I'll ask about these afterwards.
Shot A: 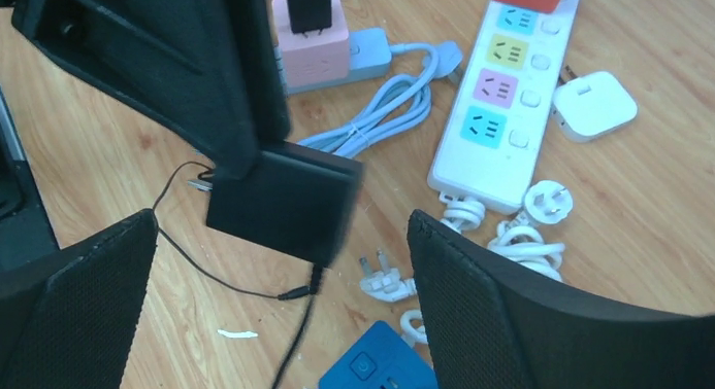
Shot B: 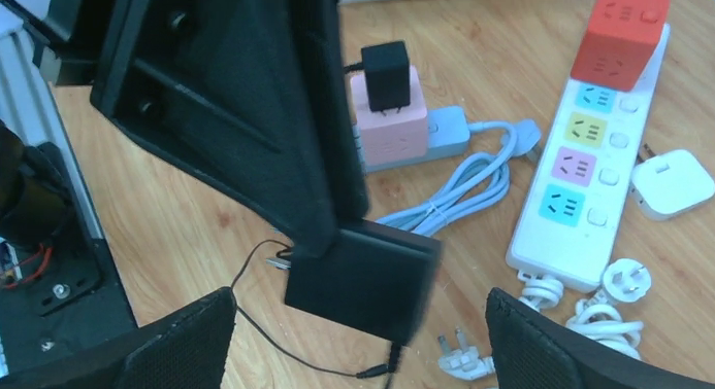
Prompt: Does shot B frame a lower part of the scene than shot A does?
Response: no

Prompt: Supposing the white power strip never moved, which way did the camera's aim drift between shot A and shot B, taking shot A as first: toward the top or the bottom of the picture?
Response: the top

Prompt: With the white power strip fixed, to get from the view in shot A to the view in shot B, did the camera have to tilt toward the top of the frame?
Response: yes

